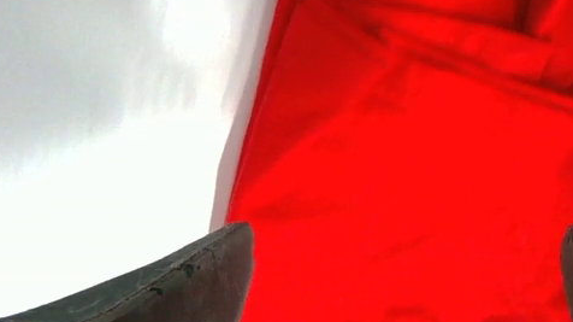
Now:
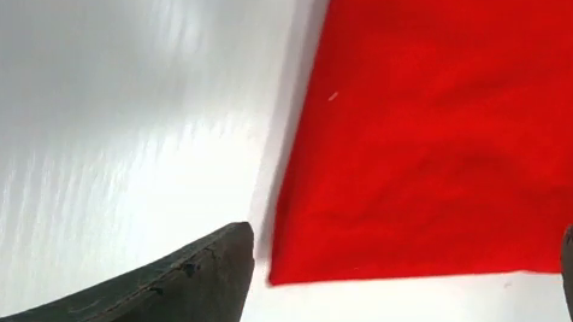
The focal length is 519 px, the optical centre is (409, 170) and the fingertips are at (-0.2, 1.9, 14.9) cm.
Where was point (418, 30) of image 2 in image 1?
[332, 208]
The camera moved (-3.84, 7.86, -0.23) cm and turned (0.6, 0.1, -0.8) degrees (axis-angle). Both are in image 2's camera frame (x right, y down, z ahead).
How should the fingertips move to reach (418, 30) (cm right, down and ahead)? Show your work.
Same point in image 1: (332, 208)
Lens distortion: small
With the camera's turn undone = (332, 208) rotated by (-0.6, -0.1, 0.8) degrees = (330, 212)
Parallax in y = 212 - 30 = 182 px
Pixels from centre = 212 - 170 = 42 px
Depth = (focal length × move down - pixels from centre × move ahead) / parallax = (519 × 7.86 - 42 × (-0.23)) / 182 = (4079.34 - (-9.66)) / 182 = 4089 / 182 = 22.5 cm
Right of the camera = (x - centre x) × depth / focal length = (418 - 409) × 22.5 / 519 = 0.4 cm
Down from the camera = (y - centre y) × depth / focal length = (30 - 170) × 22.5 / 519 = -6.1 cm
Offset = (right, down, depth) - fingertips = (0.4, -6.1, 22.5) - (-0.2, 1.9, 14.9) = (0.6, -8.0, 7.6) cm
Would the fingertips close on that exact spot? no
